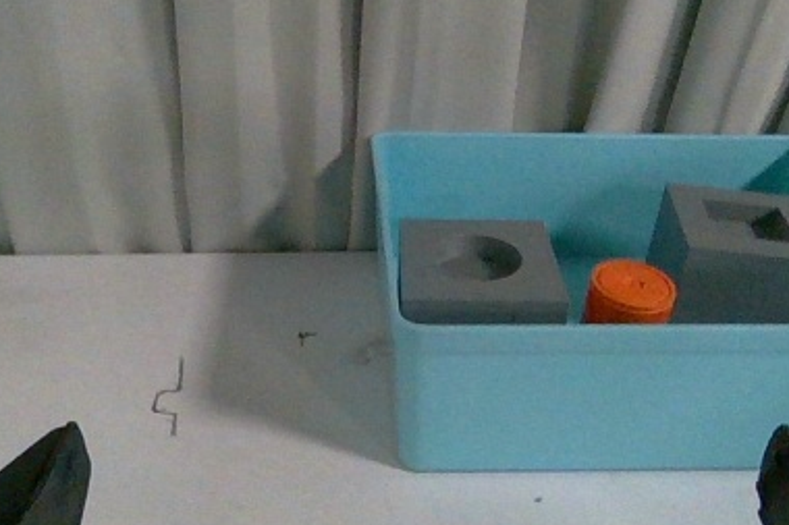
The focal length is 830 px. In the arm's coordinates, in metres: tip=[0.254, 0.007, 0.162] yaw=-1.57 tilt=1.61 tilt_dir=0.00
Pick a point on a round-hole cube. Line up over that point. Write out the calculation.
Round-hole cube: pixel (482, 272)
Going straight down, the gripper lands: below the image
Error right in the image: about 0.085 m
Error up in the image: about 0.337 m
Image right, in the arm's axes = (cos(yaw), sin(yaw)) = (cos(-1.57), sin(-1.57)) = (0.001, -1.000)
Image up, in the arm's axes = (-sin(yaw), cos(yaw)) = (1.000, 0.001)
Move = error right * image right + error up * image up = 0.085 * (0.001, -1.000) + 0.337 * (1.000, 0.001) = (0.337, -0.085) m
Target = tip + move = (0.254, 0.007) + (0.337, -0.085) = (0.591, -0.078) m
Distance to move = sqrt(0.337^2 + (-0.085)^2) = 0.348 m
Lined up before moving (within 0.02 m)? 0.348 >= 0.02, so no
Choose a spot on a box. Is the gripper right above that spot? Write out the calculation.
Box: pixel (665, 384)
Going straight down, the gripper lands: below the image
Error right in the image: about 0.164 m
Error up in the image: about 0.253 m
Image right, in the arm's axes = (cos(yaw), sin(yaw)) = (cos(-1.57), sin(-1.57)) = (0.001, -1.000)
Image up, in the arm's axes = (-sin(yaw), cos(yaw)) = (1.000, 0.001)
Move = error right * image right + error up * image up = 0.164 * (0.001, -1.000) + 0.253 * (1.000, 0.001) = (0.253, -0.164) m
Target = tip + move = (0.254, 0.007) + (0.253, -0.164) = (0.507, -0.157) m
Distance to move = sqrt(0.253^2 + (-0.164)^2) = 0.302 m
Lined up (within 0.02 m)? 0.302 >= 0.02, so no
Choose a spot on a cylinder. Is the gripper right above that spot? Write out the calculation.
Cylinder: pixel (634, 291)
Going straight down, the gripper lands: below the image
Error right in the image: about 0.168 m
Error up in the image: about 0.320 m
Image right, in the arm's axes = (cos(yaw), sin(yaw)) = (cos(-1.57), sin(-1.57)) = (0.001, -1.000)
Image up, in the arm's axes = (-sin(yaw), cos(yaw)) = (1.000, 0.001)
Move = error right * image right + error up * image up = 0.168 * (0.001, -1.000) + 0.320 * (1.000, 0.001) = (0.320, -0.168) m
Target = tip + move = (0.254, 0.007) + (0.320, -0.168) = (0.574, -0.161) m
Distance to move = sqrt(0.320^2 + (-0.168)^2) = 0.361 m
Lined up (within 0.02 m)? 0.361 >= 0.02, so no
